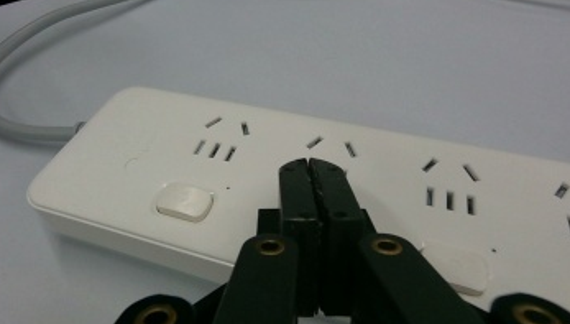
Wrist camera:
**Question:** Is the switch button at (184, 199) in excess of 9.6 inches from the lens? Write 1 for yes and 0 for no.
**Answer:** 0

**Question:** Guess how far the spot at pixel (408, 7) is from the lens. In inches, please.
**Answer:** around 10.4 inches

**Question:** Which one is deeper in the image, the spot at pixel (375, 234) or the spot at pixel (73, 79)?
**Answer:** the spot at pixel (73, 79)

**Question:** Estimate the camera's range to the spot at pixel (102, 313). In inches, please.
**Answer:** around 4.8 inches

**Question:** Is the spot at pixel (36, 117) less than 4 inches out from the lens? Write 1 for yes and 0 for no.
**Answer:** 0

